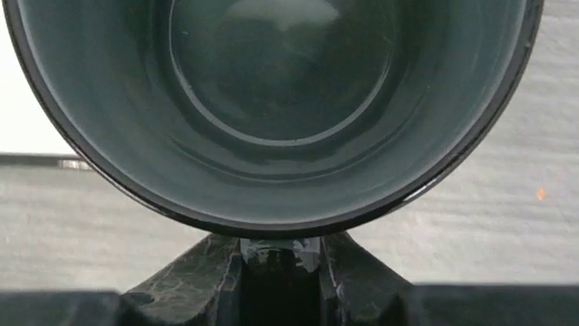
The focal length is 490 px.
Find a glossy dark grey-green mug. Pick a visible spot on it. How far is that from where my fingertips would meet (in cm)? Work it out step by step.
Where the fingertips would meet: at (282, 212), depth: about 14.9 cm
Glossy dark grey-green mug: at (272, 27), depth: about 15.2 cm
Ahead = object depth - fingertip depth = 15.2 - 14.9 = 0.3 cm
Right of the fingertips: about -0.3 cm
Down from the fingertips: about -5.8 cm
Straight-line distance = sqrt(ahead^2 + right^2 + down^2) = sqrt(0.3^2 + (-0.3)^2 + (-5.8)^2) = 5.8 cm
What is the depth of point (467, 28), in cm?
11.0
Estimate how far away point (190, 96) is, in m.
0.145
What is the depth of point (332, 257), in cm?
9.9
